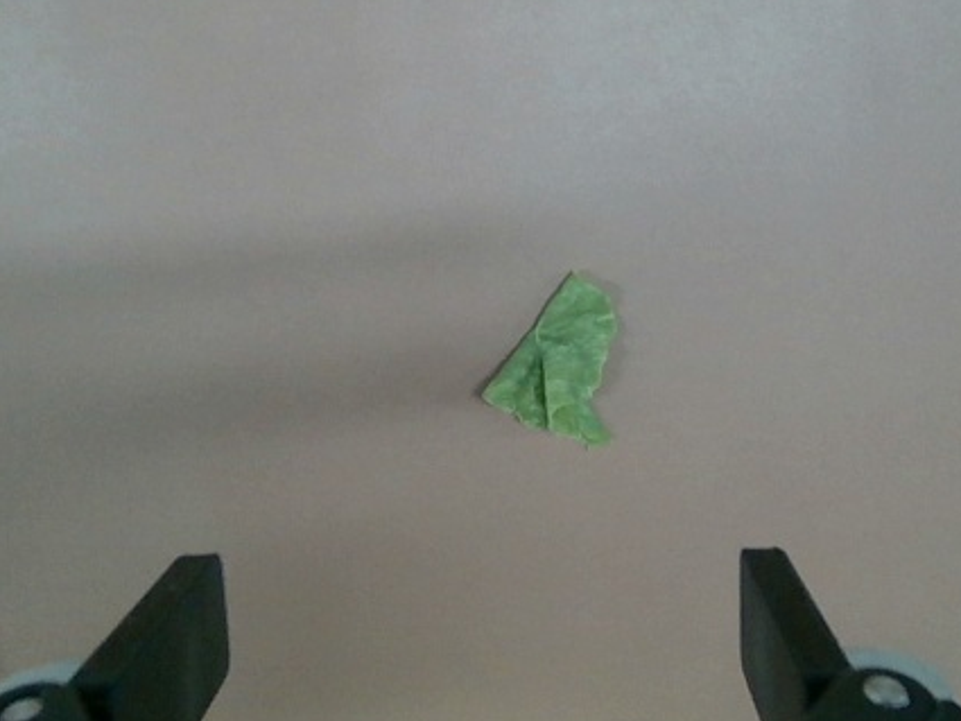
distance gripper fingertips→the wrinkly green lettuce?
45 centimeters
